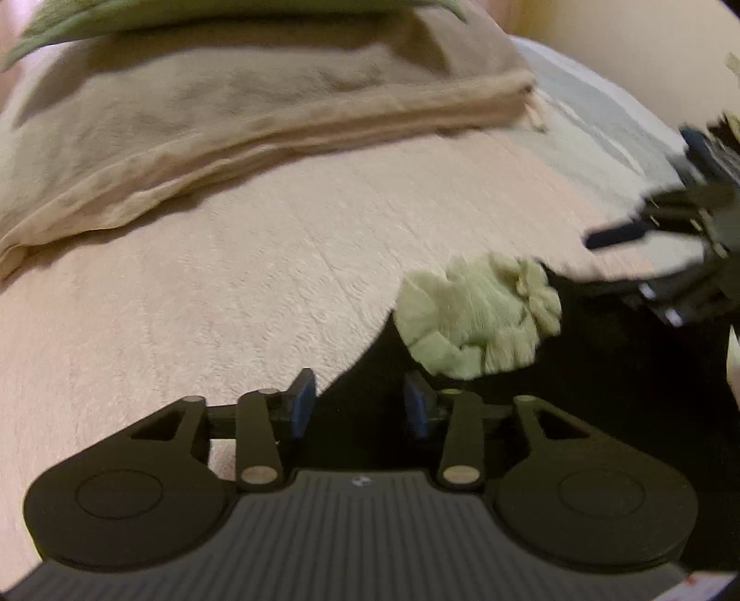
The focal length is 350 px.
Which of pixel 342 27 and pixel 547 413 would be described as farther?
pixel 342 27

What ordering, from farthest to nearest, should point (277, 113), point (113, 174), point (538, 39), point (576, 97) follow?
point (538, 39), point (576, 97), point (277, 113), point (113, 174)

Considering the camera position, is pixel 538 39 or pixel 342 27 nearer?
pixel 342 27

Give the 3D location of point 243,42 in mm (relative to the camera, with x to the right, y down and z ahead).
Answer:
(-107, -230, 239)

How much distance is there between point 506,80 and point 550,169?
13.0 centimetres

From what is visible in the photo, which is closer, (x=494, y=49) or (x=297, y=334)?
(x=297, y=334)

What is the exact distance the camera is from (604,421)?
0.173 meters

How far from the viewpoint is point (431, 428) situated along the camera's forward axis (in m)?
0.090

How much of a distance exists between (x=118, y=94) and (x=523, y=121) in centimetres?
50.0

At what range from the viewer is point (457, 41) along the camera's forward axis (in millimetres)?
326

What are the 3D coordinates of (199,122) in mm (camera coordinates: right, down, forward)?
(-137, -145, 242)

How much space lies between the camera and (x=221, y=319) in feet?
0.712

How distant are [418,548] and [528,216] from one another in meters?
0.327

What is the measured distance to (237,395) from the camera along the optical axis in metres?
0.189

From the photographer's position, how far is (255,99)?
25.6cm

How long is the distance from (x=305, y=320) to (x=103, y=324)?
157mm

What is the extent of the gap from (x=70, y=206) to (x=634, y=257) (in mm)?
557

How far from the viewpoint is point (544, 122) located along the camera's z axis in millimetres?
417

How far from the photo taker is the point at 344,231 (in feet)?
0.886

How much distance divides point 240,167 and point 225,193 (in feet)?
0.097

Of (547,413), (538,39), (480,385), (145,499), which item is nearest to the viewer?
(145,499)

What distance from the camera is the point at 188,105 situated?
9.10 inches

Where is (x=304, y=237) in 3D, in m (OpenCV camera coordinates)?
(-0.044, -0.044, 0.263)
